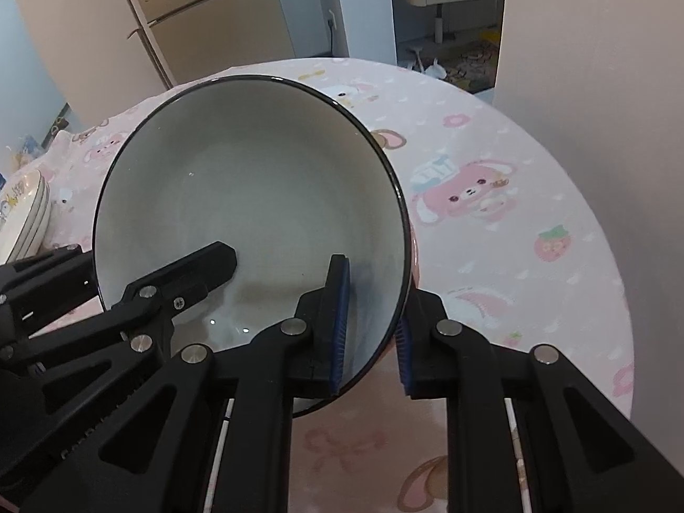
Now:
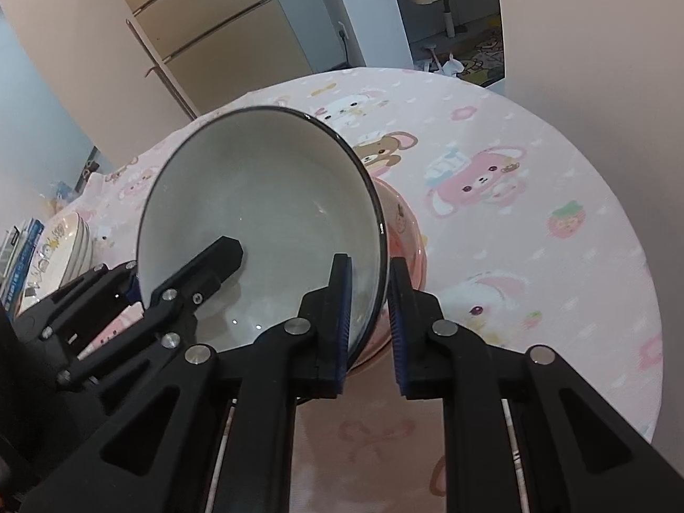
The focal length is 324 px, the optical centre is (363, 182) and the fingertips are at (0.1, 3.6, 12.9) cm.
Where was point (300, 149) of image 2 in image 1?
[298, 129]
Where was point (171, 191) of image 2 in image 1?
[139, 161]
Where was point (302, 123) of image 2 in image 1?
[307, 98]
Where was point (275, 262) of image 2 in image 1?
[258, 256]
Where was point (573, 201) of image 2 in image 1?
[560, 226]
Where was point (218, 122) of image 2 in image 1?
[205, 88]
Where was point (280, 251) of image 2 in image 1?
[264, 248]
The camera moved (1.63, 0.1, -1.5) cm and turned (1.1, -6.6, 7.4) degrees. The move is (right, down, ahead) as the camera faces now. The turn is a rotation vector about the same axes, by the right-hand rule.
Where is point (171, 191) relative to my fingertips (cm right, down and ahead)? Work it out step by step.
In image 1: (139, 161)
Lens distortion: too large to triangulate
Depth ~ 13.6 cm
Right of the camera ~ -9.3 cm
Down from the camera ~ 0.5 cm
From the fingertips = (right, down, depth) - fingertips = (-9.3, 0.5, 13.6) - (0.1, 3.6, 12.9) = (-9.4, -3.1, 0.7) cm
Would closing now pinch that exact spot? no
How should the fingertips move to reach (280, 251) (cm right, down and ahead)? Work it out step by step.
In image 1: (264, 248)
Lens distortion: small
With the camera's turn undone = (264, 248) rotated by (-1.1, 6.6, -7.4) degrees = (313, 262)
Disparity in x = 313 - 280 = 33 px
Pixels from centre = 313 - 363 = -50 px
Depth = (focal length * move right - pixels from centre * move ahead) / disparity = (324 * 1.63 - (-50) * (-1.5)) / 33 = (528.12 - 75) / 33 = 453.12 / 33 = 13.7 cm
Right of the camera ~ -3.7 cm
Down from the camera ~ 3.1 cm
From the fingertips = (right, down, depth) - fingertips = (-3.7, 3.1, 13.7) - (0.1, 3.6, 12.9) = (-3.8, -0.5, 0.8) cm
Would closing now pinch that exact spot? maybe
